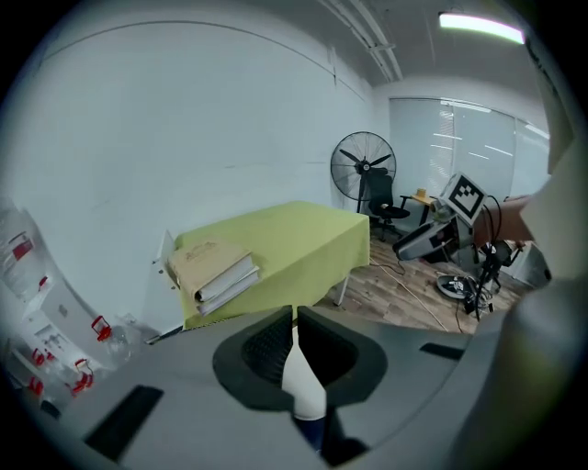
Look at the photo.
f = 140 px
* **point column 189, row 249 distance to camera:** 35.6cm
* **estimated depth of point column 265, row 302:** 39.5cm
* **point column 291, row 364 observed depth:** 36.8cm
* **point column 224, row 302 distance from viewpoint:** 29.1cm
